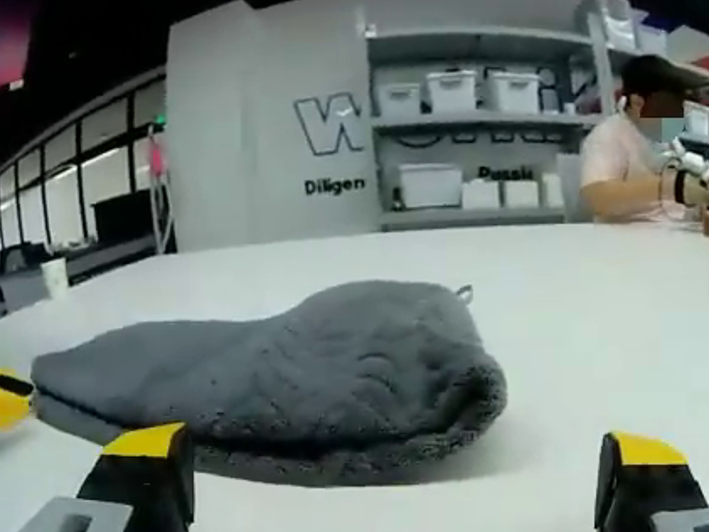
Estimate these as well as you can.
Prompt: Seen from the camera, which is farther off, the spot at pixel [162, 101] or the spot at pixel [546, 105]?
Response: The spot at pixel [162, 101]

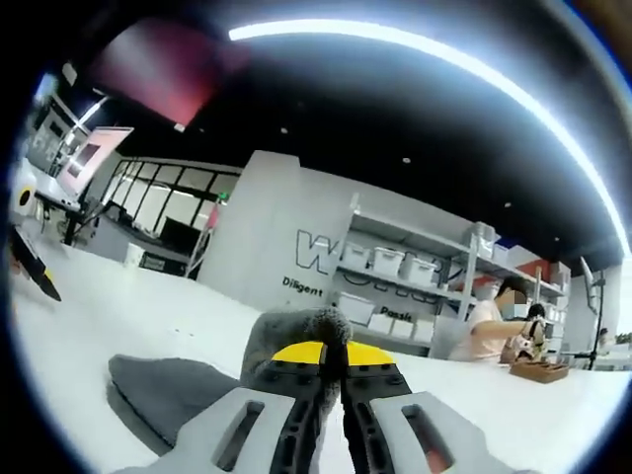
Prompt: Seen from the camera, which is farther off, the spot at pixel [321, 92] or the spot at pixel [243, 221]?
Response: The spot at pixel [243, 221]

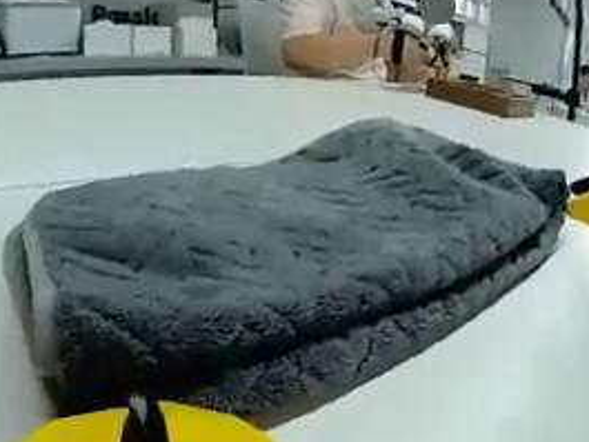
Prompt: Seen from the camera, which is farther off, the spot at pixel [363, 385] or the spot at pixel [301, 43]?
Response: The spot at pixel [301, 43]

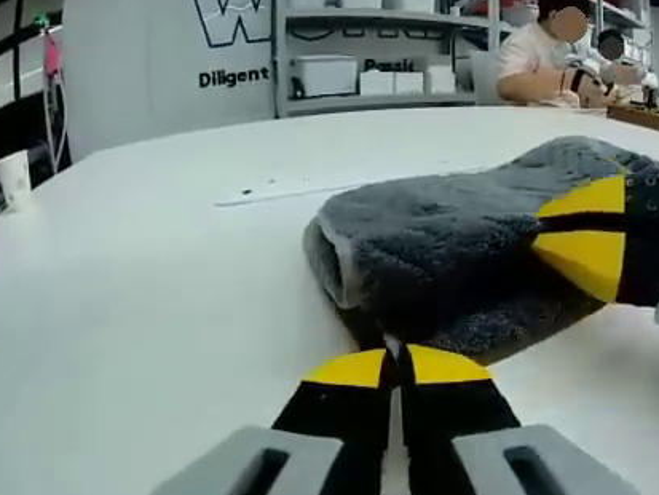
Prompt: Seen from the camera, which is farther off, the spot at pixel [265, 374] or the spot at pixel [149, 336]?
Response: The spot at pixel [149, 336]

